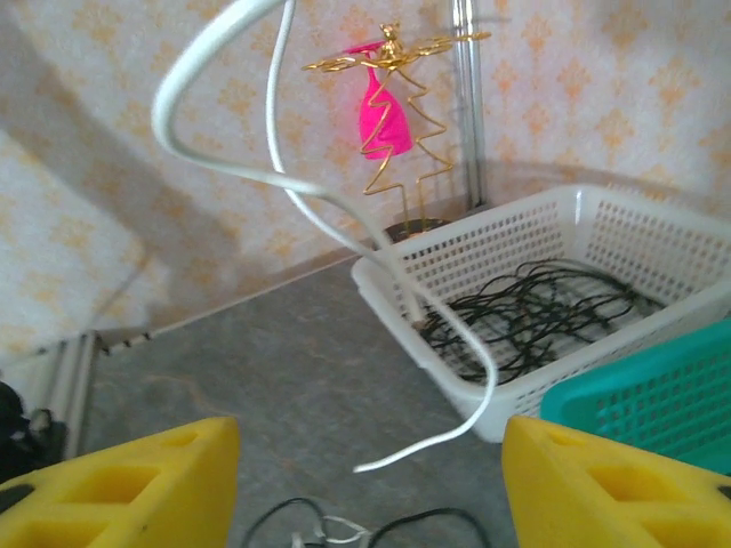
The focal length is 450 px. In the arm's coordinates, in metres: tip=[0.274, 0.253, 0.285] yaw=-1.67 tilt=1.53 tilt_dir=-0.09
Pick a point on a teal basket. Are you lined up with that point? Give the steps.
Teal basket: pixel (660, 400)
Where the gripper would land, going straight down: below the picture
Gap right in the picture ≈ 0.183 m
Gap up in the picture ≈ 0.173 m
Picture right, in the arm's axes = (cos(yaw), sin(yaw)) = (cos(-1.67), sin(-1.67)) = (-0.099, -0.995)
Picture up, in the arm's axes = (-sin(yaw), cos(yaw)) = (0.995, -0.099)
Move = gap right × picture right + gap up × picture up = 0.183 × (-0.099, -0.995) + 0.173 × (0.995, -0.099) = (0.154, -0.199) m
Goal = tip + move = (0.274, 0.253) + (0.154, -0.199) = (0.428, 0.054) m
Distance to move = √(0.154² + (-0.199)²) = 0.252 m
Lined up (within 0.02 m)? 0.252 ≥ 0.02, so no
